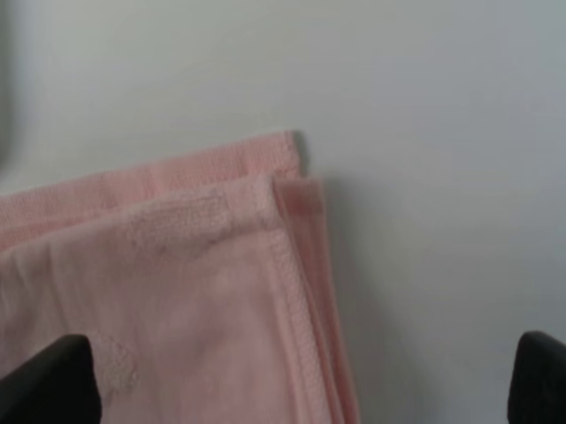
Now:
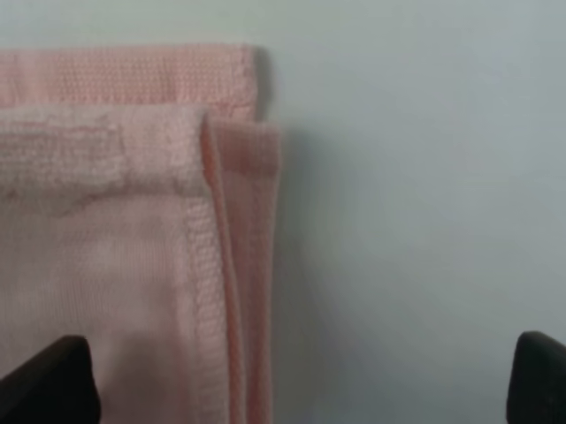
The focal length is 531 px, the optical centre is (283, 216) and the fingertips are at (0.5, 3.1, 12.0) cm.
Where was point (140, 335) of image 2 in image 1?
[254, 332]
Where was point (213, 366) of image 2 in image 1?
[305, 342]
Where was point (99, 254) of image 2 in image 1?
[220, 281]
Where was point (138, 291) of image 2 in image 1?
[248, 302]
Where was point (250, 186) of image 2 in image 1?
[307, 222]
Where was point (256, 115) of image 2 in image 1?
[301, 173]
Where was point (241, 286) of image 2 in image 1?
[314, 291]
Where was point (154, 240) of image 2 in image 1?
[253, 265]
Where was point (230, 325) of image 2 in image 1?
[312, 315]
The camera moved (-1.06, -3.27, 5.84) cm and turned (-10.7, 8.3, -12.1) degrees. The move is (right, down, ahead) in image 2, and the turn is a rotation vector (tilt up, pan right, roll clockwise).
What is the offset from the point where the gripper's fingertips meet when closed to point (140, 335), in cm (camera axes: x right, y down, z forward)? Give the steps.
In image 1: (254, 332)
Lens distortion: small
With the camera's turn undone = (254, 332) rotated by (10.7, -8.3, 12.1) degrees = (164, 216)
Shift in y = 216 − 335 = -119 px
Pixels from centre = 216 − 216 = 0 px
Depth = (focal length × move down − pixels from centre × move ahead) / shift = (531 × (-3.27) − 0 × 5.84) / (-119) = (-1736.37 − 0) / (-119) = -1736.37 / (-119) = 14.6 cm
Right of the camera = (x − centre x) × depth / focal length = (140 − 283) × 14.6 / 531 = -3.9 cm
Down from the camera = (y − centre y) × depth / focal length = (335 − 216) × 14.6 / 531 = 3.3 cm
From the fingertips = (right, down, depth) − fingertips = (-3.9, 3.3, 14.6) − (0.5, 3.1, 12.0) = (-4.4, 0.2, 2.6) cm
Between the fingers? no
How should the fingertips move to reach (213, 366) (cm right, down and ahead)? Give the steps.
In image 1: (305, 342)
Lens distortion: small
With the camera's turn undone = (305, 342) rotated by (10.7, -8.3, 12.1) degrees = (213, 235)
Shift in y = 235 − 366 = -131 px
Pixels from centre = 235 − 216 = 19 px
Depth = (focal length × move down − pixels from centre × move ahead) / shift = (531 × (-3.27) − 19 × 5.84) / (-131) = (-1736.37 − 110.96) / (-131) = -1847.33 / (-131) = 14.1 cm
Right of the camera = (x − centre x) × depth / focal length = (213 − 283) × 14.1 / 531 = -1.9 cm
Down from the camera = (y − centre y) × depth / focal length = (366 − 216) × 14.1 / 531 = 4.0 cm
From the fingertips = (right, down, depth) − fingertips = (-1.9, 4.0, 14.1) − (0.5, 3.1, 12.0) = (-2.4, 0.9, 2.1) cm
Between the fingers? no
